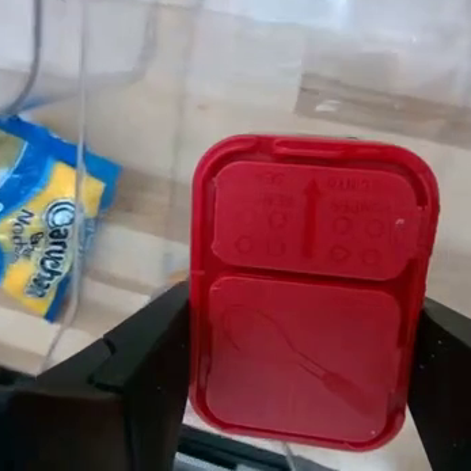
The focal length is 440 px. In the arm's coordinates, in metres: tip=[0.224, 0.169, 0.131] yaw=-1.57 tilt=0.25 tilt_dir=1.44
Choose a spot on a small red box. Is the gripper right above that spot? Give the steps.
Small red box: pixel (312, 228)
Spot straight below the gripper: (296, 303)
Error right in the image ≈ 0.005 m
Error up in the image ≈ 0.025 m
Image right, in the arm's axes = (cos(yaw), sin(yaw)) = (cos(-1.57), sin(-1.57)) = (0.001, -1.000)
Image up, in the arm's axes = (-sin(yaw), cos(yaw)) = (1.000, 0.001)
Move = error right × image right + error up × image up = 0.005 × (0.001, -1.000) + 0.025 × (1.000, 0.001) = (0.025, -0.005) m
Goal = tip + move = (0.224, 0.169) + (0.025, -0.005) = (0.249, 0.164) m
Length of the move = √(0.025² + (-0.005)²) = 0.025 m
Lined up (within 0.02 m)? 0.025 ≥ 0.02, so no
